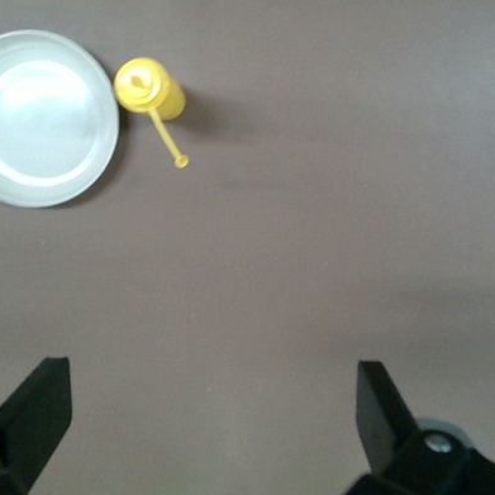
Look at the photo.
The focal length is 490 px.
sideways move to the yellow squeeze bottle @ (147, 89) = 8 centimetres left.
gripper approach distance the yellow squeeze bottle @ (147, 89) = 28 centimetres.
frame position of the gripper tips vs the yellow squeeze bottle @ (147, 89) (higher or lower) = Lower.
